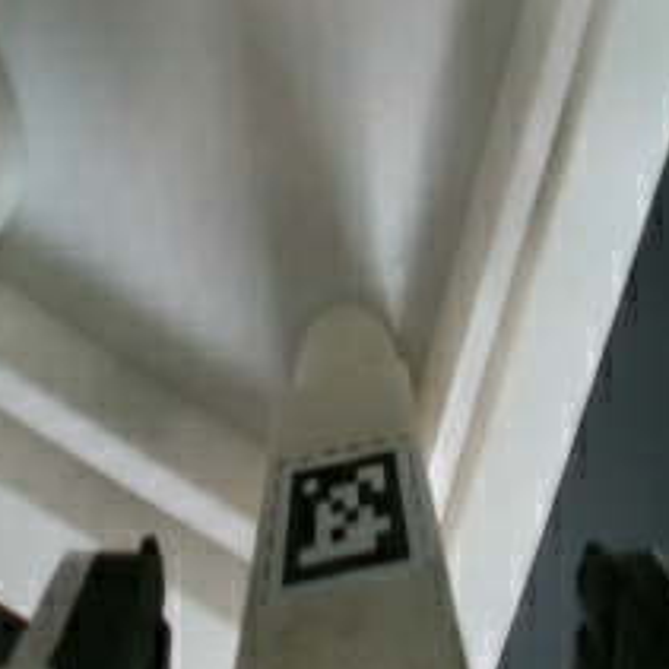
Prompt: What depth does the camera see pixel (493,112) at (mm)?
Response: 136

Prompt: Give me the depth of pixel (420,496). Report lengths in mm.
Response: 85

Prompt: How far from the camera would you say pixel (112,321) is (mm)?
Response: 148

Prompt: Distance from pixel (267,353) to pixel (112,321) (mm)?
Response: 46

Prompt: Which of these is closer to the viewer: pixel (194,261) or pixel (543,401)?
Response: pixel (543,401)

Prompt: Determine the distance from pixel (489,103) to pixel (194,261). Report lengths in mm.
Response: 86

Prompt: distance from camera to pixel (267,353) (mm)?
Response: 149

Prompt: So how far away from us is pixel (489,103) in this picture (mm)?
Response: 135

